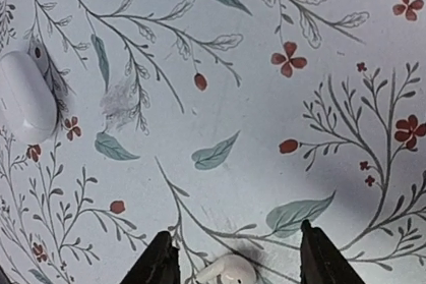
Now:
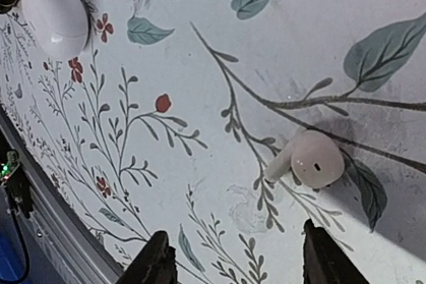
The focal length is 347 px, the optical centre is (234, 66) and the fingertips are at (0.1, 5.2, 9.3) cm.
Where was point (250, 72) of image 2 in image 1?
[197, 206]
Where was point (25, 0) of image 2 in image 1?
[1, 77]
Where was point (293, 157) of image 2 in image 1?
[223, 272]
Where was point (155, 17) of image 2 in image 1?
[123, 141]
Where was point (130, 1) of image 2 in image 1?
[103, 118]
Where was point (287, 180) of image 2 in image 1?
[212, 283]
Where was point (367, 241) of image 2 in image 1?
out of view
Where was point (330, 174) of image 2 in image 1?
out of view
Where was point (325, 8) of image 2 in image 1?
[261, 179]
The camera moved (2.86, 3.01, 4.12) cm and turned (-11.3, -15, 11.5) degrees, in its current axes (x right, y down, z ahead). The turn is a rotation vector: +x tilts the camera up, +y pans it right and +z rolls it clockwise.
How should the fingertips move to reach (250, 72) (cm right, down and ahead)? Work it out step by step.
Same point in image 1: (197, 206)
Lens distortion: noticeable, but triangulation still works here
Without the rotation = (197, 206) rotated by (11.3, 15, -11.5) degrees = (309, 128)
Shift in x = 309 - 250 = 59 px
Pixels from centre = 309 - 234 = 75 px
Depth = (focal length * move right - pixels from centre * move ahead) / shift = (347 * 2.86 - 75 * 4.12) / 59 = (992.42 - 309) / 59 = 683.42 / 59 = 11.6 cm
Right of the camera = (x - centre x) * depth / focal length = (250 - 234) * 11.6 / 347 = 0.5 cm
Down from the camera = (y - centre y) * depth / focal length = (72 - 66) * 11.6 / 347 = 0.2 cm
From the fingertips = (right, down, depth) - fingertips = (0.5, 0.2, 11.6) - (0.1, 5.2, 9.3) = (0.4, -5.0, 2.3) cm
If I closed now, would that point be between the fingertips? no
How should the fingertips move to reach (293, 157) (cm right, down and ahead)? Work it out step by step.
Same point in image 1: (223, 272)
Lens distortion: noticeable, but triangulation still works here
Without the rotation = (223, 272) rotated by (11.3, 15, -11.5) degrees = (345, 184)
Shift in x = 345 - 293 = 52 px
Pixels from centre = 345 - 234 = 111 px
Depth = (focal length * move right - pixels from centre * move ahead) / shift = (347 * 2.86 - 111 * 4.12) / 52 = (992.42 - 457.32) / 52 = 535.1 / 52 = 10.3 cm
Right of the camera = (x - centre x) * depth / focal length = (293 - 234) * 10.3 / 347 = 1.8 cm
Down from the camera = (y - centre y) * depth / focal length = (157 - 66) * 10.3 / 347 = 2.7 cm
From the fingertips = (right, down, depth) - fingertips = (1.8, 2.7, 10.3) - (0.1, 5.2, 9.3) = (1.7, -2.5, 1.0) cm
If I closed now, would that point be between the fingertips? no
